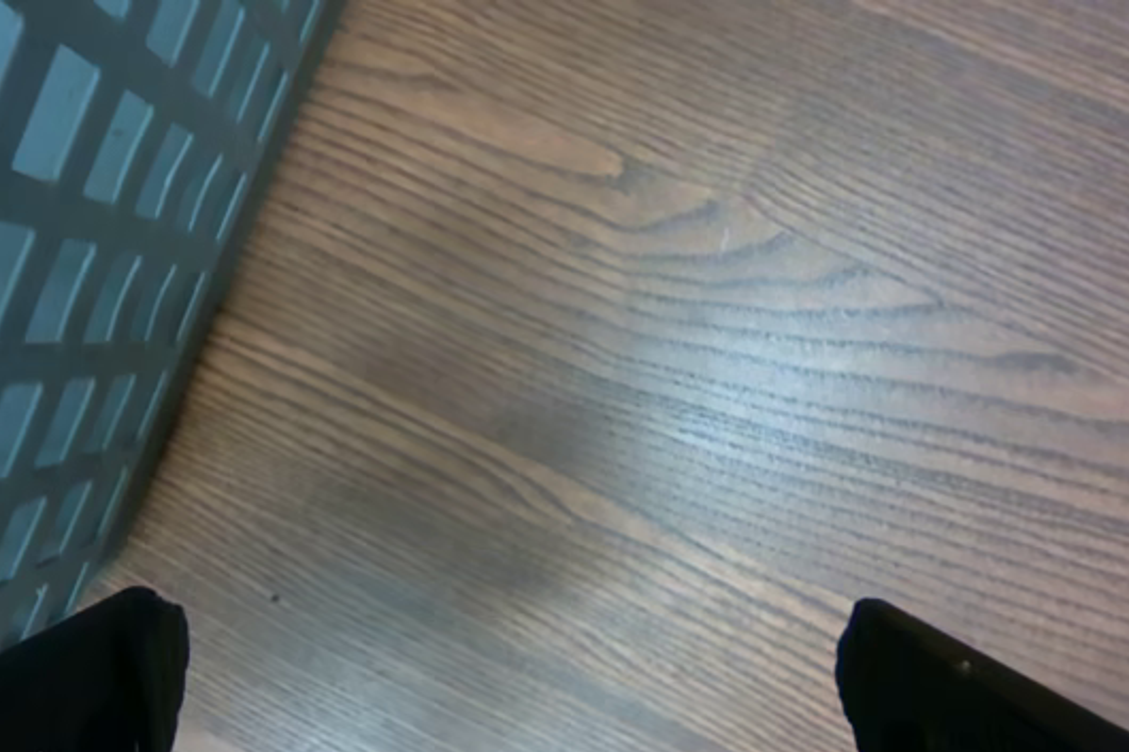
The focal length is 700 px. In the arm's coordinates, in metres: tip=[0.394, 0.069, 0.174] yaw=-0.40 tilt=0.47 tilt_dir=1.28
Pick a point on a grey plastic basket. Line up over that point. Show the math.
Grey plastic basket: at (56, 128)
Where the gripper would land: (527, 473)
Offset right in the image ≈ -0.092 m
Offset up in the image ≈ 0.085 m
Image right, in the arm's axes = (cos(yaw), sin(yaw)) = (cos(-0.40), sin(-0.40)) = (0.921, -0.389)
Image up, in the arm's axes = (-sin(yaw), cos(yaw)) = (0.389, 0.921)
Move = offset right × image right + offset up × image up = -0.092 × (0.921, -0.389) + 0.085 × (0.389, 0.921) = (-0.052, 0.114) m
Goal = tip + move = (0.394, 0.069) + (-0.052, 0.114) = (0.342, 0.183) m
Length of the move = √((-0.052)² + 0.114²) = 0.125 m
Already lined up (within 0.02 m)? 0.125 ≥ 0.02, so no
